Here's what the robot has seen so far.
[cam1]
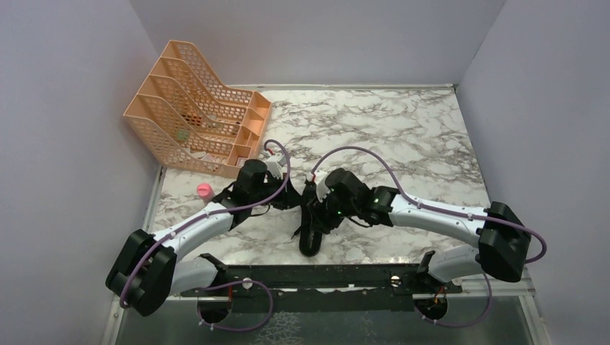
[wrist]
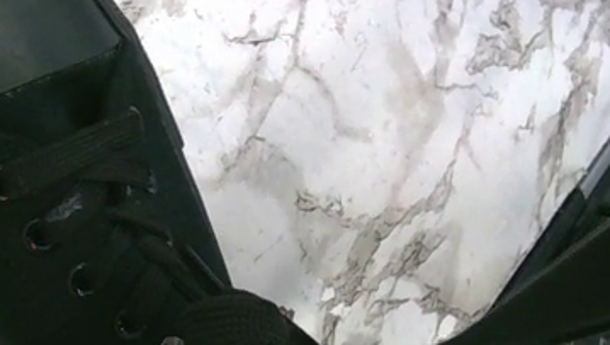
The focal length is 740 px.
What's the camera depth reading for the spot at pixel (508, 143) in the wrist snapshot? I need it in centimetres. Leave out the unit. 44.0
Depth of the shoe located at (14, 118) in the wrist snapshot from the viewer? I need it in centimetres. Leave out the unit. 17.7
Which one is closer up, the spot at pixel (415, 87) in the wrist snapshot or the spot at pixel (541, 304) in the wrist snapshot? spot at pixel (541, 304) in the wrist snapshot
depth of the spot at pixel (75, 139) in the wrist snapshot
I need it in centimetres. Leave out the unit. 18.5
